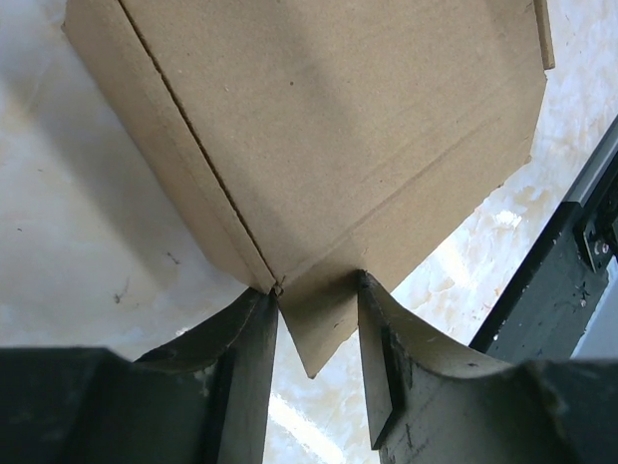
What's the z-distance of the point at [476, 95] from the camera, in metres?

0.160 m.

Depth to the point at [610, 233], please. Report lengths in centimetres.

34.7 cm.

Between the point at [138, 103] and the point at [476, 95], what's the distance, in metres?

0.130 m.

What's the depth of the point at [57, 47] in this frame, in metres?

0.122 m.

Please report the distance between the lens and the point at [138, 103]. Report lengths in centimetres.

10.3 cm.

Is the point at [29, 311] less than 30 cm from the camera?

Yes.

